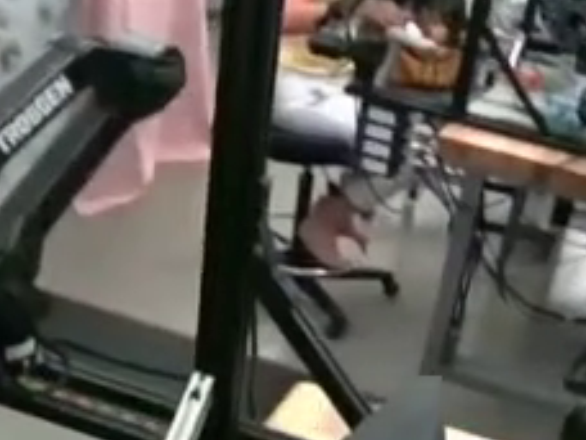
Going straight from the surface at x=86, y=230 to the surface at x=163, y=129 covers 0.77 meters.
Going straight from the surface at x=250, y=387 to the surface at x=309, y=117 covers 1.62 meters.
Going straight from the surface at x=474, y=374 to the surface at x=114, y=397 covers 1.59 meters.
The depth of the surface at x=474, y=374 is 2.26 meters.
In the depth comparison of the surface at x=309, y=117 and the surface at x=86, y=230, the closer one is the surface at x=309, y=117.
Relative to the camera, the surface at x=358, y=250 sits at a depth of 2.96 meters.
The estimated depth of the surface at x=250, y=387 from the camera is 0.78 meters.
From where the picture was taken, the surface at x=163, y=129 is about 3.65 meters away.
